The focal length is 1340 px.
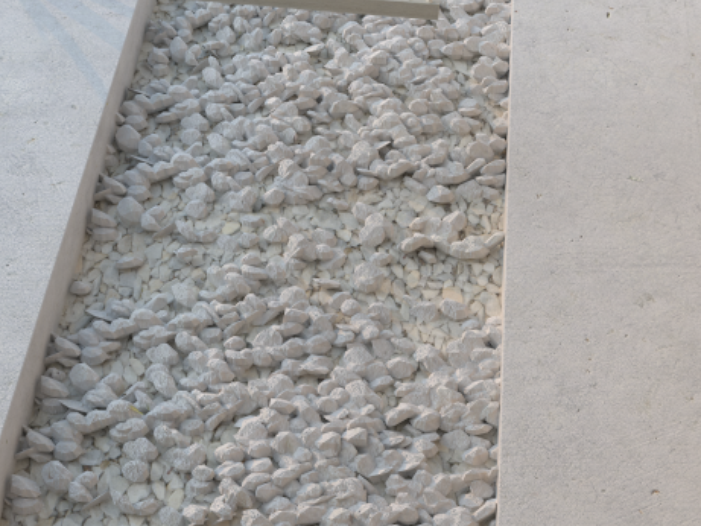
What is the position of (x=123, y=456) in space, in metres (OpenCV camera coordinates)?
(-0.40, 0.34, 2.32)

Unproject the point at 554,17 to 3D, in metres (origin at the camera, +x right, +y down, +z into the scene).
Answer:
(0.47, -0.56, 3.17)

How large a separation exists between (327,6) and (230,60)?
1.98 ft

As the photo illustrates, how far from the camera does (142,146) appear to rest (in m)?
2.85

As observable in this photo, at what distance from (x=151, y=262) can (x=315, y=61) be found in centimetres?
71

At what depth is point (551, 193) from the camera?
2750mm

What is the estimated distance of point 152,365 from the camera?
2440 millimetres

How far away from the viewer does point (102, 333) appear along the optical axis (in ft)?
8.13

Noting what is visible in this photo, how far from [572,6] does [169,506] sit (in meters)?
1.61

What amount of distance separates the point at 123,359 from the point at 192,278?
236 millimetres

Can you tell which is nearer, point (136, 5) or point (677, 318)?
point (677, 318)

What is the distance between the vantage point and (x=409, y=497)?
224 cm

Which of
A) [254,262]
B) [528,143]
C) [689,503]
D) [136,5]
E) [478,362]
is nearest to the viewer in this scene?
[689,503]

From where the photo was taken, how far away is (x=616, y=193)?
276 centimetres

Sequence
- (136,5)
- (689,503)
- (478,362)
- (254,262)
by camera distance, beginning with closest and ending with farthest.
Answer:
(689,503) → (478,362) → (254,262) → (136,5)

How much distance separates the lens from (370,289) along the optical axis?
260cm

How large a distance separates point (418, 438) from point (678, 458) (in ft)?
1.48

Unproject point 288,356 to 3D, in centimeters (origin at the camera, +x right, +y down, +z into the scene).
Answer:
(-11, 17, 248)

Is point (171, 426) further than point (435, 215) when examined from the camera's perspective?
No

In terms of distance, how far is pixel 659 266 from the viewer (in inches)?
103

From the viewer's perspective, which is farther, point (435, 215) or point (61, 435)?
point (435, 215)

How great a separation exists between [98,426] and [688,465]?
1.03 metres

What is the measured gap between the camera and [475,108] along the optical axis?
297 centimetres
